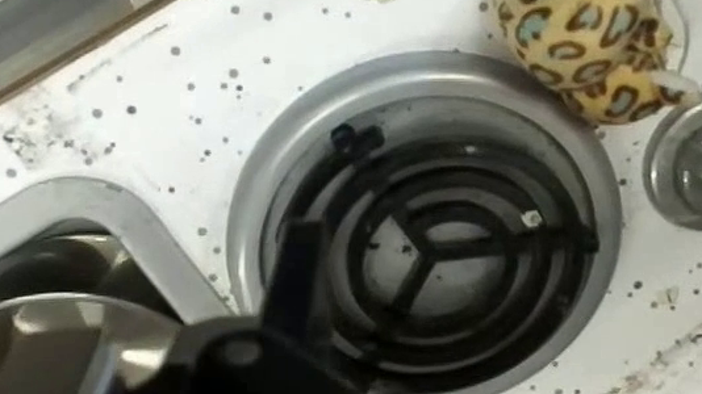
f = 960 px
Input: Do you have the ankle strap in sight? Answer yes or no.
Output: no
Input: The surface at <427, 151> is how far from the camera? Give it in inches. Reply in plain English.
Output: Roughly 11.9 inches.
